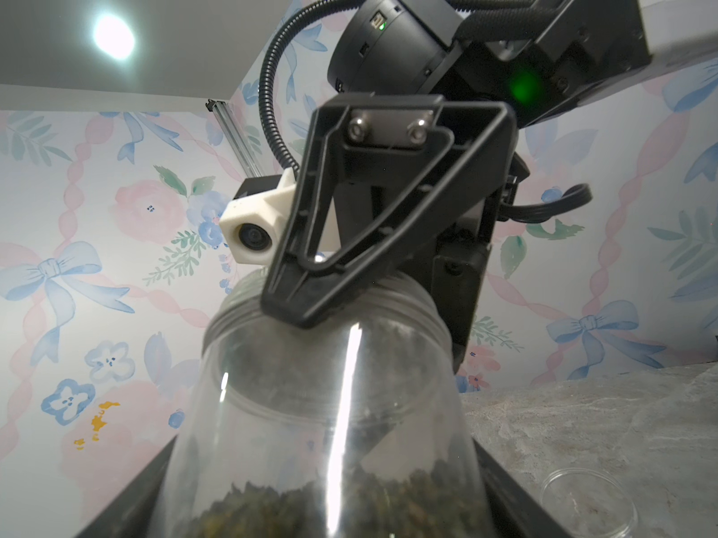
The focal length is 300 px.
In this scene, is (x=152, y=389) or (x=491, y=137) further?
(x=152, y=389)

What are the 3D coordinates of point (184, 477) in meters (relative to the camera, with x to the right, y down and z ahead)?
(-0.039, 0.044, 0.063)

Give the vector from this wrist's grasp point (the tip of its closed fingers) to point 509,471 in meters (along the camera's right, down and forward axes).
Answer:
(0.252, 0.258, 0.418)

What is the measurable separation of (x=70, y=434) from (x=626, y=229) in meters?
0.952

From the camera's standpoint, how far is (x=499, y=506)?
0.229 ft

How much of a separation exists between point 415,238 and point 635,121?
24.70 inches

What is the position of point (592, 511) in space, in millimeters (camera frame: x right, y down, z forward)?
(299, 294, 414)

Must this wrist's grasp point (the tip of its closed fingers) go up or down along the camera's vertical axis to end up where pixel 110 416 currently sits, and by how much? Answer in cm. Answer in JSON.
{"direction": "down", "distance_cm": 17.7}

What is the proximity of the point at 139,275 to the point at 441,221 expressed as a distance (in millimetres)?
659

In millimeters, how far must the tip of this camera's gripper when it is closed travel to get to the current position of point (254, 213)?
113

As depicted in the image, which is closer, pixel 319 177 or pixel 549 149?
pixel 319 177

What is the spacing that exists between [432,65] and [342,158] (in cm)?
9.7

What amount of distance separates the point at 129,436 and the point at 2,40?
1891 mm

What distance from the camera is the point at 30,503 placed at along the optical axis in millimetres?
359

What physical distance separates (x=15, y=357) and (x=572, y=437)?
87.1 cm

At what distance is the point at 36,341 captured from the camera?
41.6 cm

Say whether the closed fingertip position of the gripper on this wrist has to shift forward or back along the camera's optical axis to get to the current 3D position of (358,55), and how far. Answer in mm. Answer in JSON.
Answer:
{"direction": "forward", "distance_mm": 74}

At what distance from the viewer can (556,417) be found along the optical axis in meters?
0.567

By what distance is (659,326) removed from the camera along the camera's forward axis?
589 mm

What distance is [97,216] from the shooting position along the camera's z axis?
1.751 ft

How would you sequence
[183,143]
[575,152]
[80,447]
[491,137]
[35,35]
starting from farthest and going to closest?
[35,35]
[183,143]
[575,152]
[80,447]
[491,137]

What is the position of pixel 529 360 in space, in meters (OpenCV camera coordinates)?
(0.377, 0.194, 0.713)

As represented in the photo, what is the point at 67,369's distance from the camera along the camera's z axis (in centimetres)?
43.4

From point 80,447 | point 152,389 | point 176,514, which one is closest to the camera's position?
point 176,514

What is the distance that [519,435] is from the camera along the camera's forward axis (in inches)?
22.25

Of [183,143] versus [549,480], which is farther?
[183,143]

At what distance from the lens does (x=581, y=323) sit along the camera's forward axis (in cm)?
64.1
